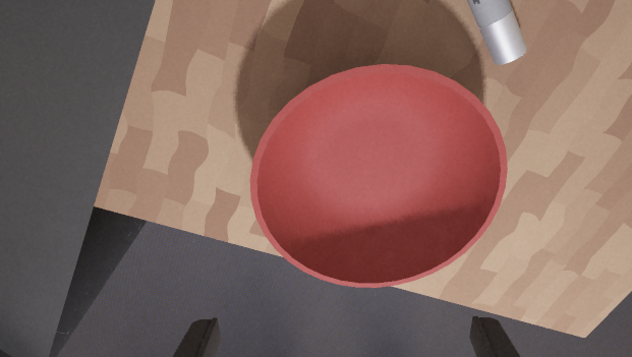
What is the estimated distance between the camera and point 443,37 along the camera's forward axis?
168mm

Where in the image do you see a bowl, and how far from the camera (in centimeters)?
(379, 176), 19.8 centimeters

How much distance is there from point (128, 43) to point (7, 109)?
68 millimetres

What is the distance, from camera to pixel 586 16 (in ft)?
0.533

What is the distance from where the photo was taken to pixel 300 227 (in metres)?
0.198

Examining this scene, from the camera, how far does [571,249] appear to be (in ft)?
0.743

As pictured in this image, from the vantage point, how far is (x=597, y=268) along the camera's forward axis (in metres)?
0.234

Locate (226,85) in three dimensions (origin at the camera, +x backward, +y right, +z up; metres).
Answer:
(-0.180, -0.041, 0.043)

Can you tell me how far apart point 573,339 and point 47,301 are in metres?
2.057

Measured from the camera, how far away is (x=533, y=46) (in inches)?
6.65

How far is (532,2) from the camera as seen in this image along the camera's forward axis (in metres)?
0.160

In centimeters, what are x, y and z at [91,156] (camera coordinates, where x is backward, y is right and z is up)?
(-19.7, -11.0, 1.1)

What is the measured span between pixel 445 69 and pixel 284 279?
4.641ft

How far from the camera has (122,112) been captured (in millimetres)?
186
